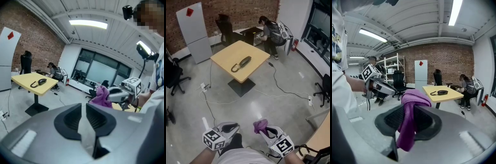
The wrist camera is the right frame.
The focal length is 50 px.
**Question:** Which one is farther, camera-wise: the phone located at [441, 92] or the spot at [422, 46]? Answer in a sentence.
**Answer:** In this photo, of the phone located at [441, 92] and the spot at [422, 46], the more distant one is the spot at [422, 46].

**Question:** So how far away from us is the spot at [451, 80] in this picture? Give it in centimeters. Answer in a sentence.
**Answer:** From the viewpoint of this photo, the spot at [451, 80] is 206.7 cm away.

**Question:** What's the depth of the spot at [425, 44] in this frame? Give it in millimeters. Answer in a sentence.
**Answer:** In camera coordinates, the spot at [425, 44] has a depth of 2053 mm.

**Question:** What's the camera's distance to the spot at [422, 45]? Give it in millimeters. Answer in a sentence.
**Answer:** The spot at [422, 45] lies at roughly 2110 mm from the camera.

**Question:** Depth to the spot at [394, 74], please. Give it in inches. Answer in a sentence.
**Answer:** The spot at [394, 74] lies at roughly 74.7 in from the camera.

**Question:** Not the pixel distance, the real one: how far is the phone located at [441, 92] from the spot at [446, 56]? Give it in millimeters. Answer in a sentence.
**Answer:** A straight line from the phone located at [441, 92] to the spot at [446, 56] would be 2115 mm long.

